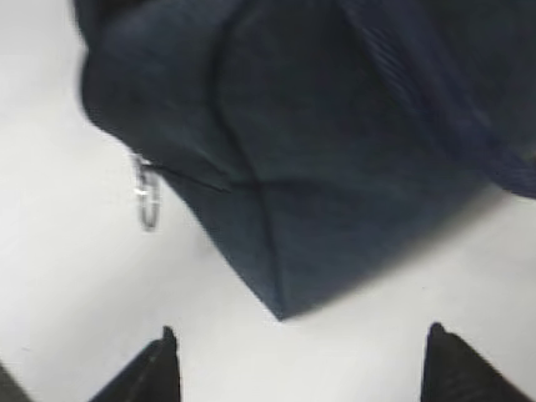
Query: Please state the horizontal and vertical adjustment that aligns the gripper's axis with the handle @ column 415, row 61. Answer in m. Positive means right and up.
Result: (+0.031, +0.051)
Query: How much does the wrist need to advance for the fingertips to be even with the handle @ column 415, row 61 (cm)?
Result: 6.0
